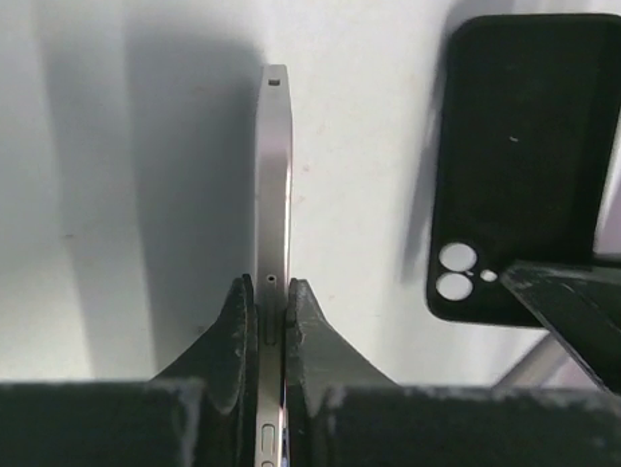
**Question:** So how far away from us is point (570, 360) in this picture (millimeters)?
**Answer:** 733

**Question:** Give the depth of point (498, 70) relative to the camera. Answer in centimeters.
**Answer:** 23.9

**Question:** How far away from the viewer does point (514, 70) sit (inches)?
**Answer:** 9.4

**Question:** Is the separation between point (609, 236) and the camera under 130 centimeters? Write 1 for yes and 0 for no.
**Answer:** 1

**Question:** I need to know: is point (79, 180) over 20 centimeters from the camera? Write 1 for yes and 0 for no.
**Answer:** 0

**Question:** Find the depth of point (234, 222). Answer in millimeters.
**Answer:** 181

